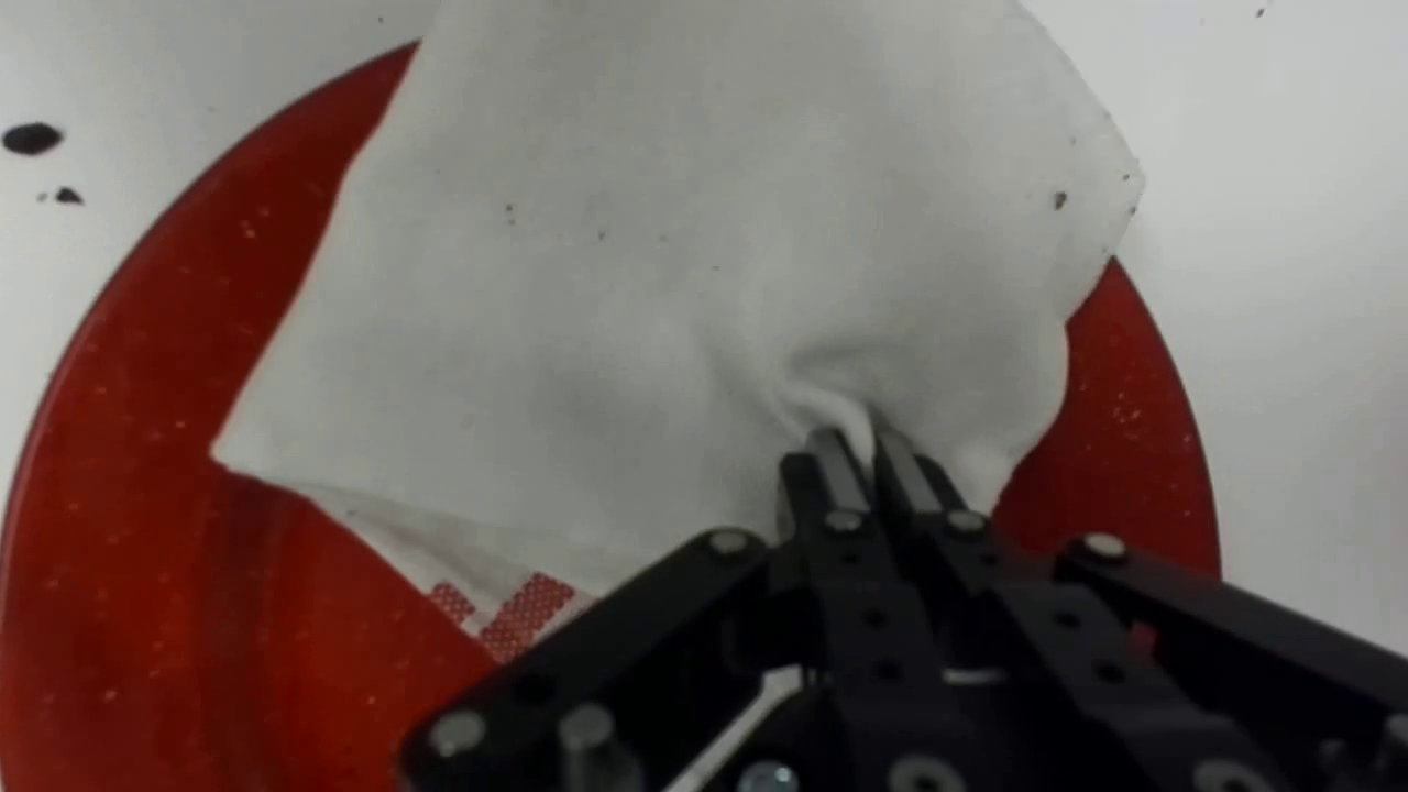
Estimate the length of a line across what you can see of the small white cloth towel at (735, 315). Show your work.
Physical size ≈ 16.5 cm
Edge pixels: (288, 315), (1068, 315)
Size in the image = 1068 − 288 = 780 px
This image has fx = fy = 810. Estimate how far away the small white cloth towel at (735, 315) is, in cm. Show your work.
Distance = focal length × physical size ÷ size in the image = 810 × 16.5 ÷ 780 = 17.1 cm
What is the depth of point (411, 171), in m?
0.167
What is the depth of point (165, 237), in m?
0.170
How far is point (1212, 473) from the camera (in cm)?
22.7
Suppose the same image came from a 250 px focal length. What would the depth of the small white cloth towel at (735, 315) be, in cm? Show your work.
Distance = focal length × physical size ÷ size in the image = 250 × 16.5 ÷ 780 = 5.3 cm
